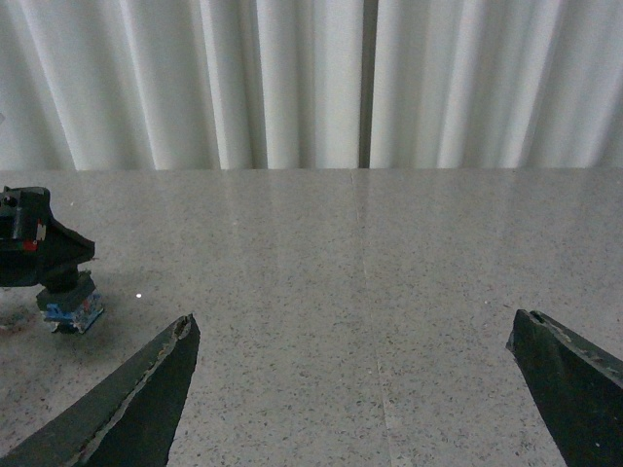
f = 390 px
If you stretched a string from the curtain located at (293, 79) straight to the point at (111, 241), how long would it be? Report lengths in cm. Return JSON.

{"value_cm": 38}

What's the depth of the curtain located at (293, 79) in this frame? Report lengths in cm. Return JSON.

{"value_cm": 63}

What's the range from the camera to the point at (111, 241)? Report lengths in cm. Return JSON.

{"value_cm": 46}

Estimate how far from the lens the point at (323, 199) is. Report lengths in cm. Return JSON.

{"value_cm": 56}

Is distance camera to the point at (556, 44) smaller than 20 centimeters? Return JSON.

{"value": false}

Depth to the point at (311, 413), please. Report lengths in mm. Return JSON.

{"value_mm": 261}

